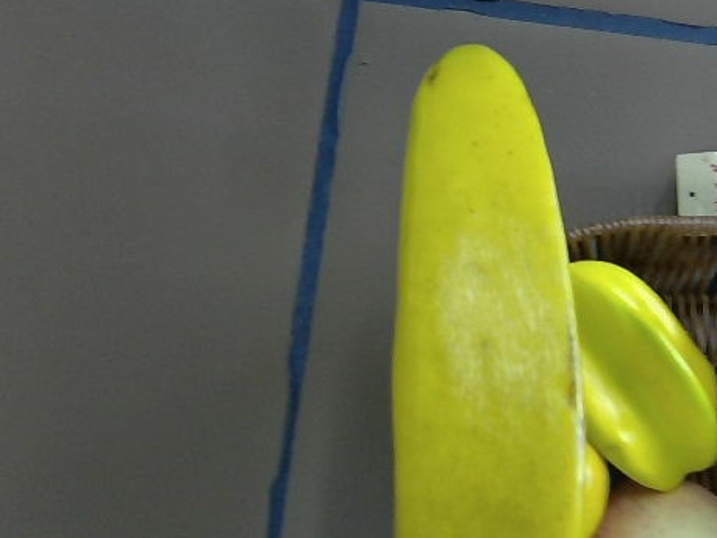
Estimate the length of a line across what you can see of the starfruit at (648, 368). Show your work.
Actual size ≈ 8.7 cm
Opposite edges: (639, 279), (661, 490)
Apparent size = sqrt((661 - 639)^2 + (490 - 279)^2) = 212 px
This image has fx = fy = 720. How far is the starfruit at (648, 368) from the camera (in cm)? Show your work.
Distance from the camera = focal length * actual size / apparent size = 720 * 8.7 / 212 = 29.5 cm
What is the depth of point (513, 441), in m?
0.111
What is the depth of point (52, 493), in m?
0.367
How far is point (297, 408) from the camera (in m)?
0.365
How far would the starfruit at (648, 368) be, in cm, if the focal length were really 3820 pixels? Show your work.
Distance from the camera = focal length * actual size / apparent size = 3820 * 8.7 / 212 = 156.8 cm
